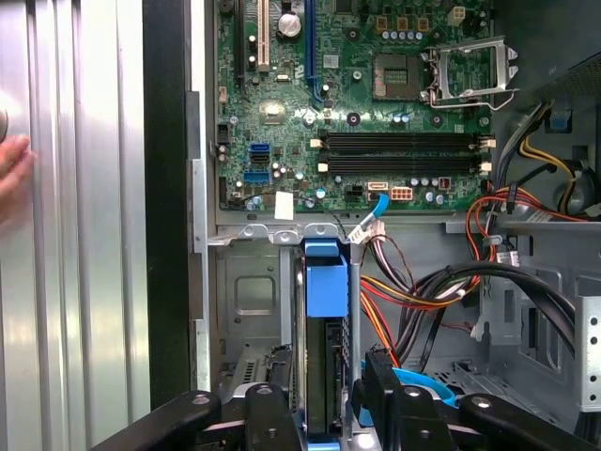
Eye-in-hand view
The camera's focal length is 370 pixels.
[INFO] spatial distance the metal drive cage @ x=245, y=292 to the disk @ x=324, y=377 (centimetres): 16.1
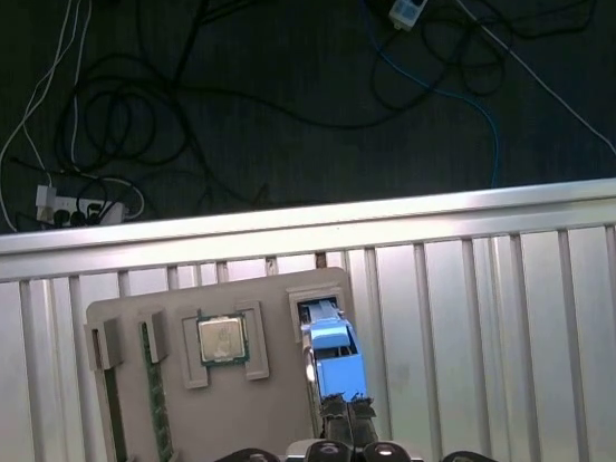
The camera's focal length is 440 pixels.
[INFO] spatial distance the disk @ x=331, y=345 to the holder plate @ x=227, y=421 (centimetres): 19.6
